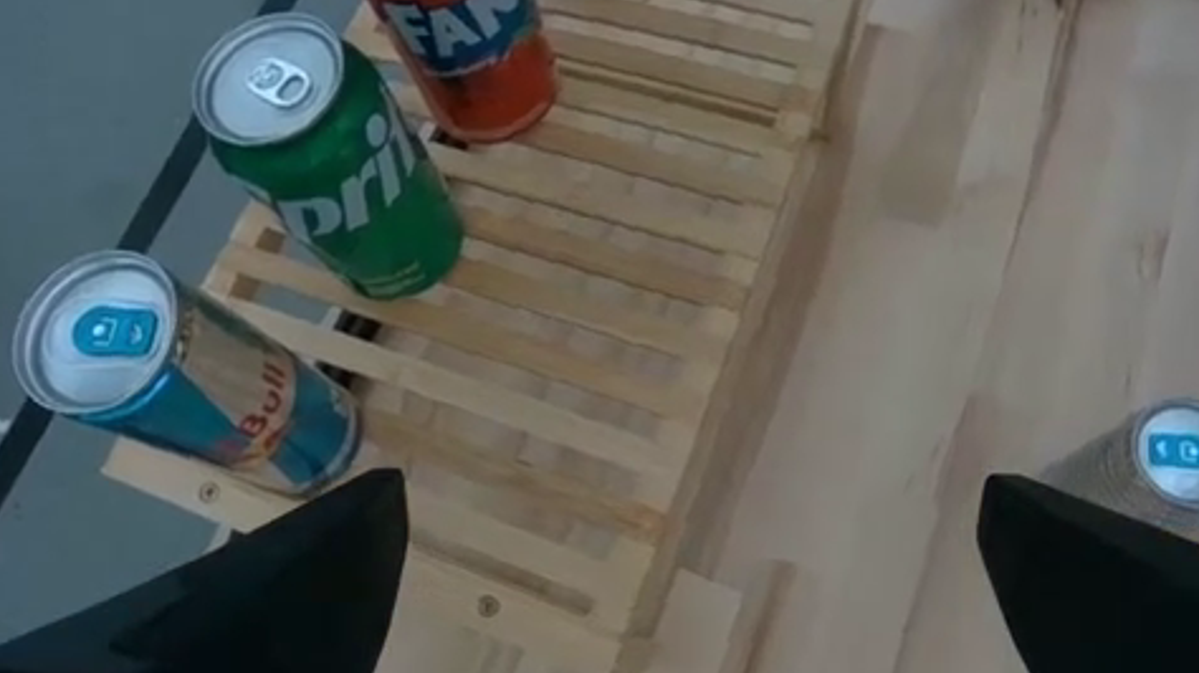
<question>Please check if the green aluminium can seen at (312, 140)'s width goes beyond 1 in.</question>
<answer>yes</answer>
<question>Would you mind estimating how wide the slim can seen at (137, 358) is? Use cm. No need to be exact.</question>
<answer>about 5 cm</answer>
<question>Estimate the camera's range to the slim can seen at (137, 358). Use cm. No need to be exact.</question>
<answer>about 24 cm</answer>
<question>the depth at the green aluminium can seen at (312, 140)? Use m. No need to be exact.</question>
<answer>about 0.27 m</answer>
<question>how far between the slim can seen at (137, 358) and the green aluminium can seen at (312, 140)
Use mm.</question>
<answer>about 90 mm</answer>
